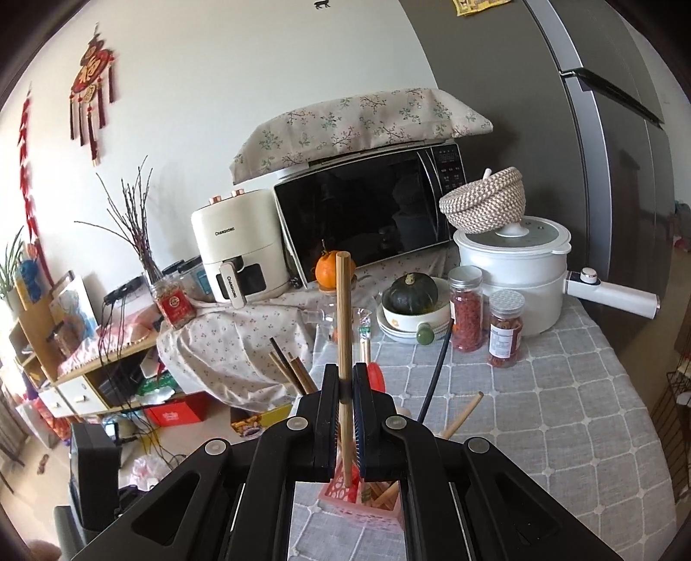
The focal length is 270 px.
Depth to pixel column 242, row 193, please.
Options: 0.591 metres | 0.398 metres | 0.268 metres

0.591 metres

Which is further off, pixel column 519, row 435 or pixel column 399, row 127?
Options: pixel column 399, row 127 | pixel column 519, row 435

pixel column 399, row 127

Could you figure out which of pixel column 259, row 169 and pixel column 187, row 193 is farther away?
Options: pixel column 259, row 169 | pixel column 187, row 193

pixel column 187, row 193

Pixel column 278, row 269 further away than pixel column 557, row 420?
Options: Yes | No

Yes

